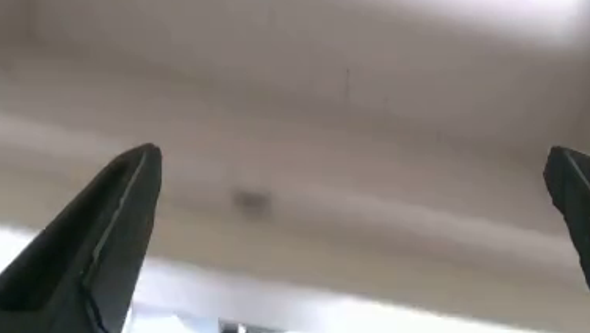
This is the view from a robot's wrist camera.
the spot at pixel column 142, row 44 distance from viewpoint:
0.263 m
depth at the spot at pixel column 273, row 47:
0.260 m
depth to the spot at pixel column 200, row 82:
0.268 m
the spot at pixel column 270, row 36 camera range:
0.258 m
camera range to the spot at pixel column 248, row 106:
0.266 m
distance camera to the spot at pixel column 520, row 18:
0.247 m
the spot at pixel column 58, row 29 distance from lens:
0.262 m
